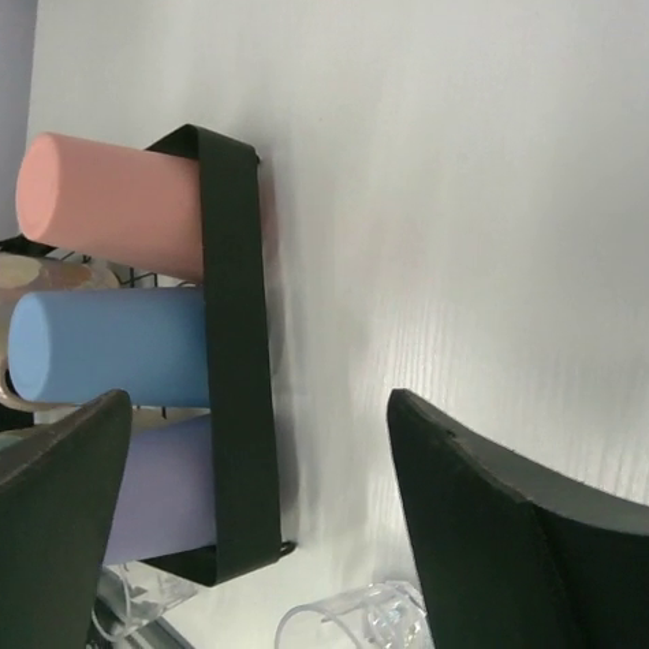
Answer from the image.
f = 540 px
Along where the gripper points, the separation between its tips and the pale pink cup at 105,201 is 16.2 cm.
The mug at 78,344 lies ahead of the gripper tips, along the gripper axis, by 9.5 cm.
